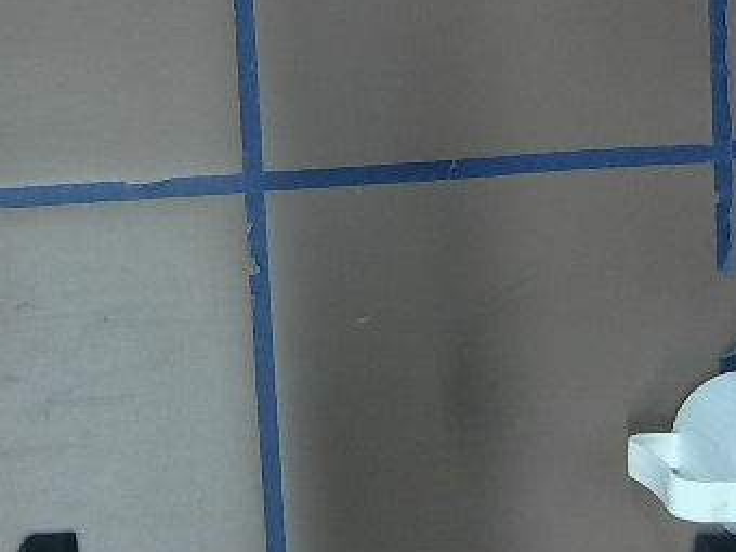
In camera coordinates, the spot at pixel (172,87) has a depth of 490 millimeters.
From the lens, the spot at pixel (20,165) is about 487 millimeters away.
distance from the spot at pixel (172,87) to the spot at pixel (141,191) is roughly 54 millimeters
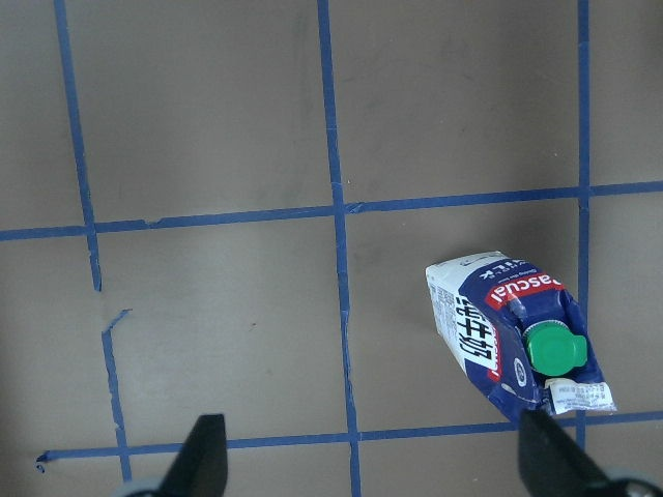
In camera coordinates, the spot at pixel (152,80) has a depth of 451 millimeters.
From the lens, the spot at pixel (487,171) is about 462 millimeters away.
distance from the spot at pixel (514,321) to the spot at pixel (204,109) is roughly 332 millimeters
